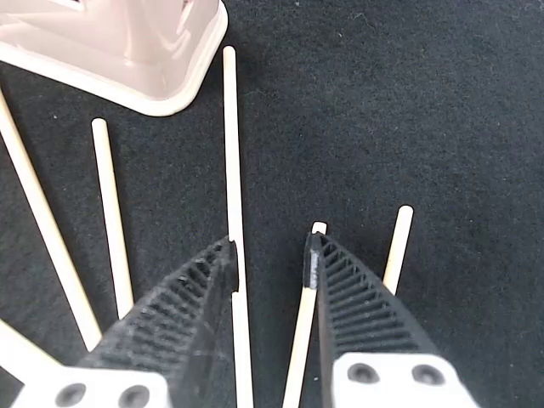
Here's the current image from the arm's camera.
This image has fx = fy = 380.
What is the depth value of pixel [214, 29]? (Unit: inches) The depth is 7.1 in.
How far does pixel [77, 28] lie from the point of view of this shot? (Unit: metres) It's 0.133 m away.
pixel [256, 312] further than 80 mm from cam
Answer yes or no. yes
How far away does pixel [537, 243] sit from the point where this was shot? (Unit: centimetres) The camera is 17.3 cm from pixel [537, 243].
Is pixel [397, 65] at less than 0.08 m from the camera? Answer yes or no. no
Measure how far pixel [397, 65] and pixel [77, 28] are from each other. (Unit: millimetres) Just about 143 mm.
